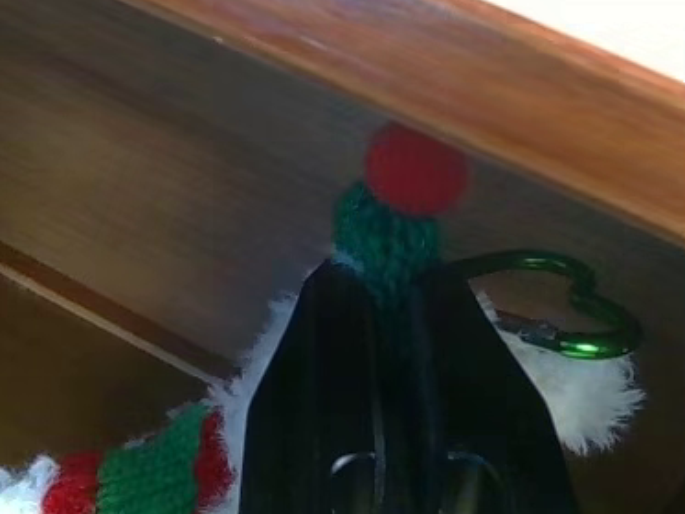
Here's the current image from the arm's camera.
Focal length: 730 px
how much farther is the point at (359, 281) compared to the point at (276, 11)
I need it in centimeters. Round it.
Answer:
2 centimetres
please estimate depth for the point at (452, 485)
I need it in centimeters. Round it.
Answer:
7 centimetres
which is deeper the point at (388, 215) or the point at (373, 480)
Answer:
The point at (388, 215)
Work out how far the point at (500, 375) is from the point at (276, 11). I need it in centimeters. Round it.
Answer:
4 centimetres
